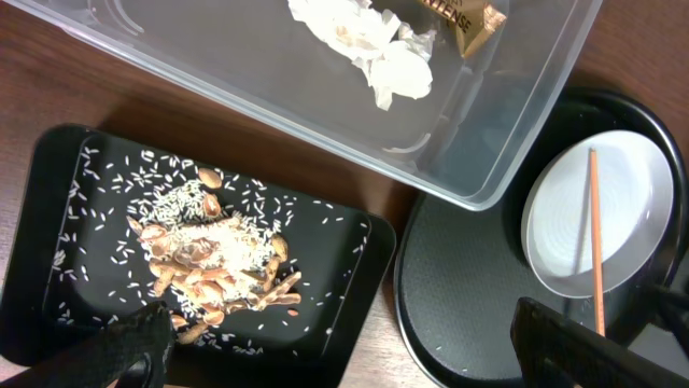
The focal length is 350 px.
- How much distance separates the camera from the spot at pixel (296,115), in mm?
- Roughly 295 mm from the viewpoint.
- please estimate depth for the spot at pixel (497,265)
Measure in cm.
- That's 38.1 cm.
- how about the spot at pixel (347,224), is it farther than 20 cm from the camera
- yes
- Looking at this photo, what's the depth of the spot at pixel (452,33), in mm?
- Close to 308 mm.
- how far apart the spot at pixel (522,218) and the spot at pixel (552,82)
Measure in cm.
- The distance is about 17.3 cm.
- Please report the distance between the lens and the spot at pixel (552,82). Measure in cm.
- Its depth is about 23.1 cm.
